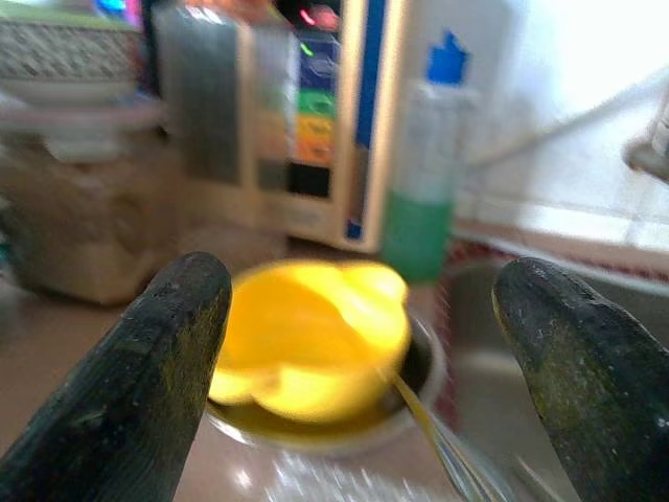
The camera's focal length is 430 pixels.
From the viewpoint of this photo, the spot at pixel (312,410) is 20.5 centimetres away.
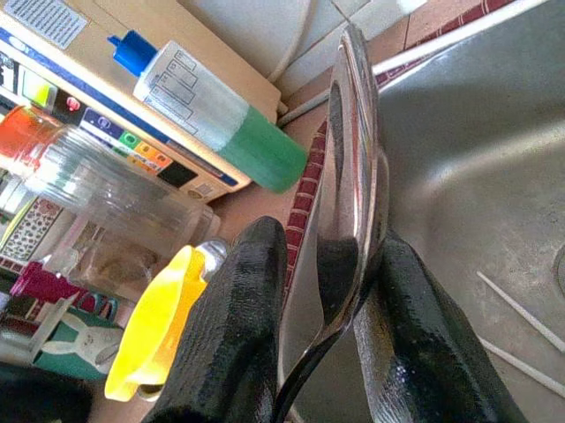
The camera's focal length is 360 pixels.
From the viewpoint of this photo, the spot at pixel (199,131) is 31.7 centimetres away.
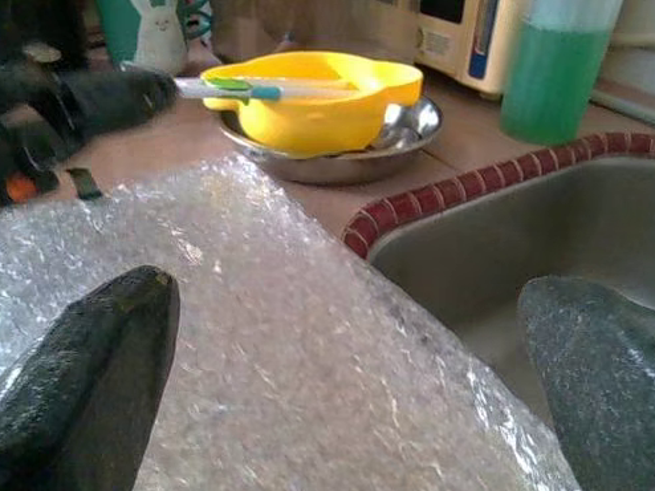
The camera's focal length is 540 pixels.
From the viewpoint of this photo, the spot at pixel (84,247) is 25.7 centimetres away.
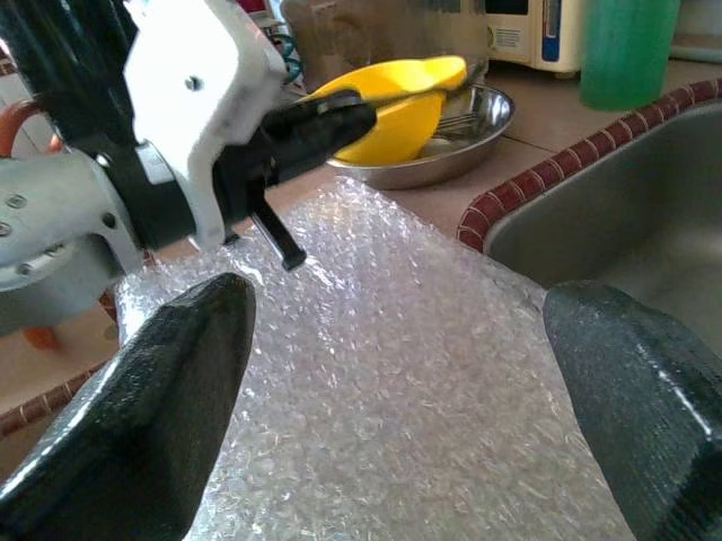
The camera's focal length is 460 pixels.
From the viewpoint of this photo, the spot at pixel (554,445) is 14.2 centimetres away.
